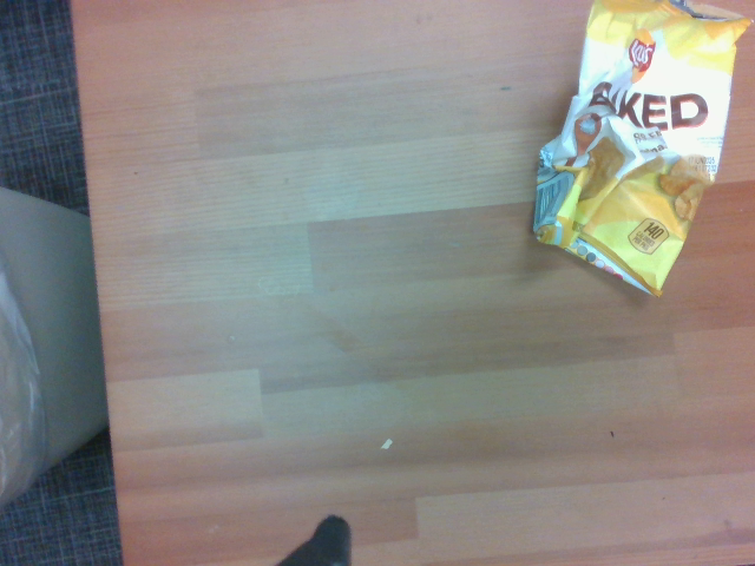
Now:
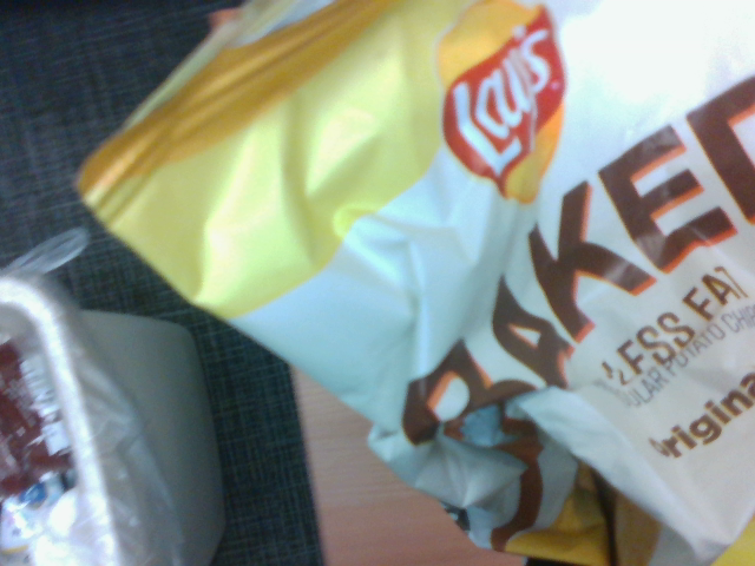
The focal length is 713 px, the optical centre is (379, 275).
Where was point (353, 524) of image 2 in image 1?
[104, 322]
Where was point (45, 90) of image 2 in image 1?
out of view
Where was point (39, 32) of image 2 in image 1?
out of view
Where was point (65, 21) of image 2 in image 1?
out of view
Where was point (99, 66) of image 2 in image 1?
out of view
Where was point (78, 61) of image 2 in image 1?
out of view
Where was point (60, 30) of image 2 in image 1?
out of view
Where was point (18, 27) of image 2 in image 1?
out of view
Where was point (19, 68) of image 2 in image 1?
out of view
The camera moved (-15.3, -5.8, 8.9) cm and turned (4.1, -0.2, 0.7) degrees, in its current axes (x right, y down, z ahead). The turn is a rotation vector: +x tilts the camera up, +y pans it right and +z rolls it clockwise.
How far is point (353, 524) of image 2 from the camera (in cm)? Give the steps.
Same point in image 1: (104, 322)
Lens distortion: small
Corrected for the turn = (104, 322) rotated by (-4.1, 0.2, -0.7) degrees = (106, 377)
Parallax in x = 106 - 353 = -247 px
Pixels from centre = 106 - 379 = -273 px
Depth = (focal length * move right - pixels from centre * move ahead) / parallax = (713 * (-15.3) - (-273) * 8.9) / (-247) = (-10908.9 - (-2429.7)) / (-247) = -8479.2 / (-247) = 34.3 cm
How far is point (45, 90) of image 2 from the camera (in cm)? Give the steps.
Same point in image 1: out of view, so can't triangulate
Estimated depth ~ 117.1 cm
